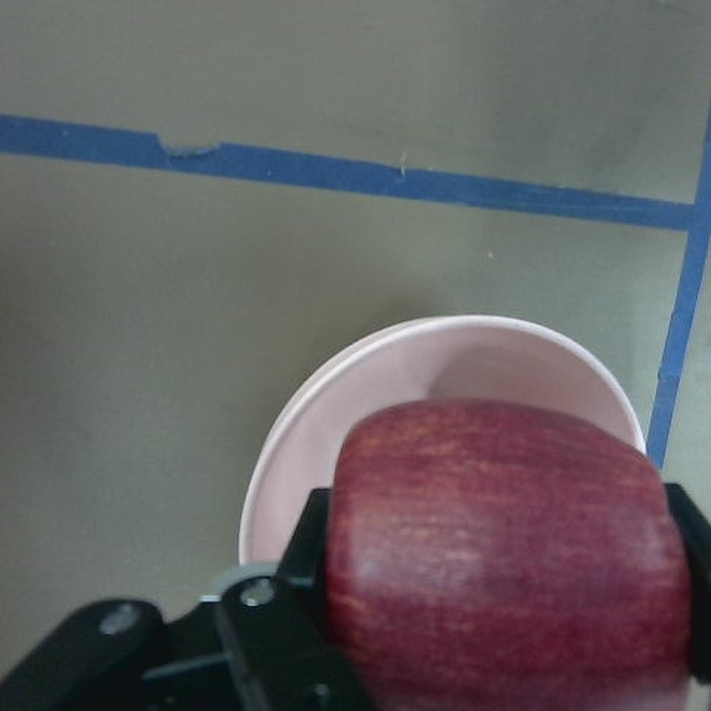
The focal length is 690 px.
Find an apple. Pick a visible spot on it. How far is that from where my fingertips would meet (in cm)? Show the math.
Where the fingertips would meet: at (494, 521), depth ≈ 15.9 cm
Apple: at (510, 573), depth ≈ 11.6 cm
Ahead = object depth - fingertip depth = 11.6 - 15.9 = -4.3 cm
Right of the fingertips ≈ 0.0 cm
Down from the fingertips ≈ -0.2 cm
Total distance = √(ahead² + right² + down²) = √((-4.3)² + 0.0² + (-0.2)²) = 4.3 cm
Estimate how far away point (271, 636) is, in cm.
9.4
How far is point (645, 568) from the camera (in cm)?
12.0
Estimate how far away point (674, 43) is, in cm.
24.1
